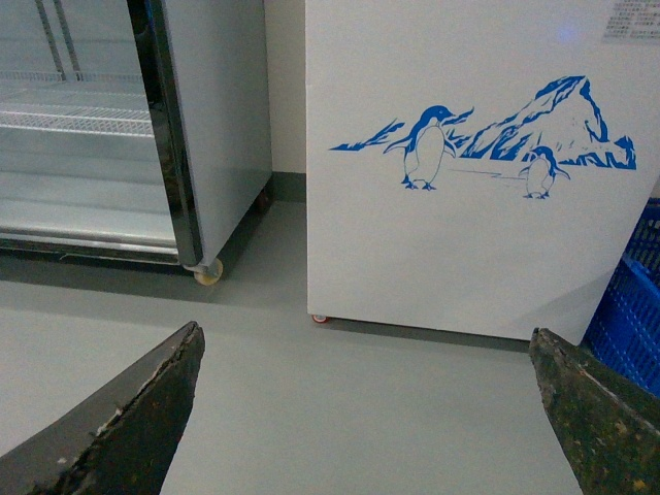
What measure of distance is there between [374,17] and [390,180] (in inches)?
8.59

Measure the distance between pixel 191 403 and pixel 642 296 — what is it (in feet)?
2.420

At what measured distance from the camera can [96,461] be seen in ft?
0.203

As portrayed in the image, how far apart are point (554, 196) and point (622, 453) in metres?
0.595

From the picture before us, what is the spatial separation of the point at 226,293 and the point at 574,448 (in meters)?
0.893

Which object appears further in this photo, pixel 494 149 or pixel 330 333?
pixel 330 333

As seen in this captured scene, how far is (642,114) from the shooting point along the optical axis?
51.6 centimetres

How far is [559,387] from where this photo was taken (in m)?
0.088

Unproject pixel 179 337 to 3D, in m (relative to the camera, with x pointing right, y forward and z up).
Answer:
(-0.033, 0.090, -0.018)

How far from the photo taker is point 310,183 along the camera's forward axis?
64.2 centimetres

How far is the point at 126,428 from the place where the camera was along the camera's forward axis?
6.9 centimetres

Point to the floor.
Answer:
(330, 402)

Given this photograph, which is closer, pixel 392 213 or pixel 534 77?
pixel 534 77

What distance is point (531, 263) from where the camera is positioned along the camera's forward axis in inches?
26.04

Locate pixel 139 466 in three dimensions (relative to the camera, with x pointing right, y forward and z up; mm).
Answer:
(-34, 74, -39)

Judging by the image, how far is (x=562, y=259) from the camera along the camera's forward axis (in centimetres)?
64.9

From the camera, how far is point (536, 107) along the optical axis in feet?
1.747
